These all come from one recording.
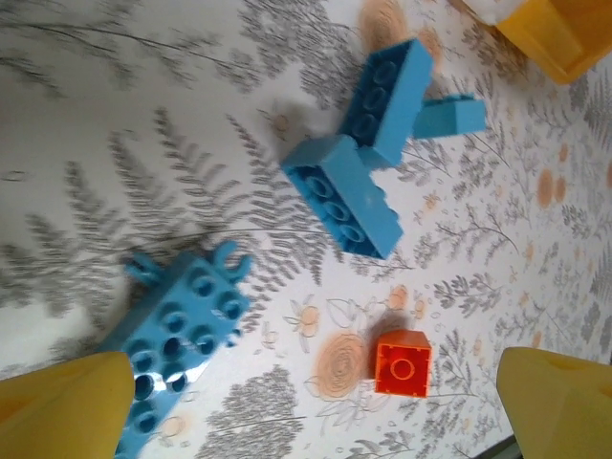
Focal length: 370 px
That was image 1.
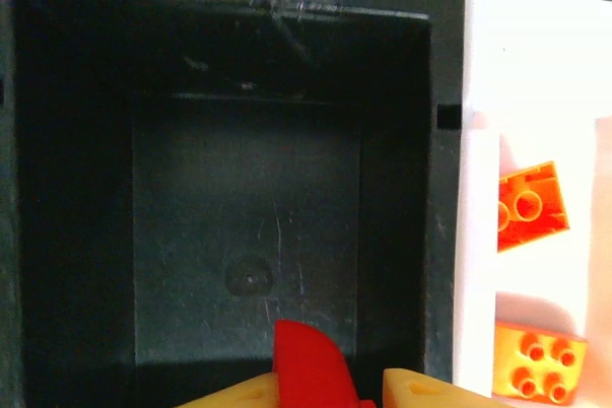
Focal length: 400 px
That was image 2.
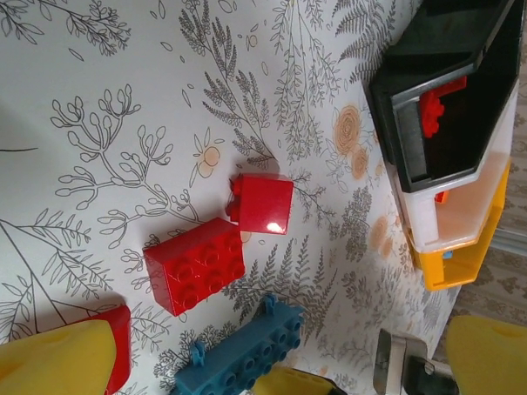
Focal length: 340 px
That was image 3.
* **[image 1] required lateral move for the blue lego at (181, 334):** Left
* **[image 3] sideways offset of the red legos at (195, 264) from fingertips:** Left 4.1 cm
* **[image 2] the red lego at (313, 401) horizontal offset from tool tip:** Left 0.4 cm
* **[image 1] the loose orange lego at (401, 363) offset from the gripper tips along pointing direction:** 9.7 cm
